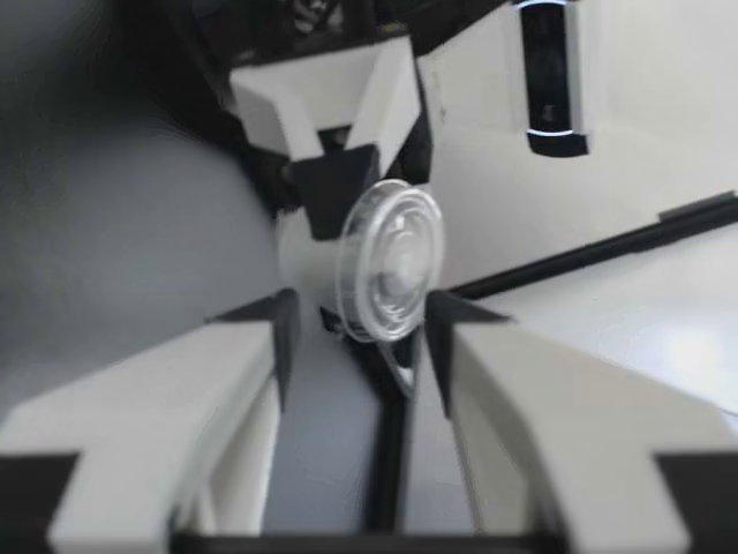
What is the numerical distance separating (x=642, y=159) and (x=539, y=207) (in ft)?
0.387

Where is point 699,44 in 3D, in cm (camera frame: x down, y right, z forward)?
(-26.3, 36.1, 79.3)

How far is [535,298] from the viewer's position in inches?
29.94

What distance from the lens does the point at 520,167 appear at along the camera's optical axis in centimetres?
82.2

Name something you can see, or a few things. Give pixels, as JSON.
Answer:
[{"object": "lid", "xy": [392, 274]}]

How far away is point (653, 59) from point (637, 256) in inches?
9.12

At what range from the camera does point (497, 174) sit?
0.828 meters

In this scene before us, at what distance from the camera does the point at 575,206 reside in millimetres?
792

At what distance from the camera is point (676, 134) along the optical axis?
776mm

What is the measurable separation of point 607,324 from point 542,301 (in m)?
0.067

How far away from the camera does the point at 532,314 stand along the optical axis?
75.6cm

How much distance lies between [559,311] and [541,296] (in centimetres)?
2.5

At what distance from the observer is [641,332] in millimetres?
719

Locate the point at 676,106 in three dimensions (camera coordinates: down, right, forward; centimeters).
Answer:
(-19.3, 33.2, 78.3)

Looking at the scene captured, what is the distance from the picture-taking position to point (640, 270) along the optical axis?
734 mm
